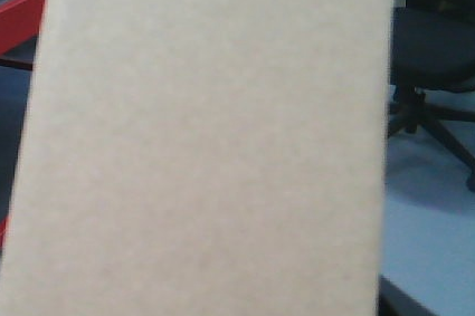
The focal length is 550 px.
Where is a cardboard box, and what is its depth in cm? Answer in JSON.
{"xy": [214, 154], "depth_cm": 7.5}
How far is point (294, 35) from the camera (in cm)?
7.7
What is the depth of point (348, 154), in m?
0.07
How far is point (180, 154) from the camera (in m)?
0.07
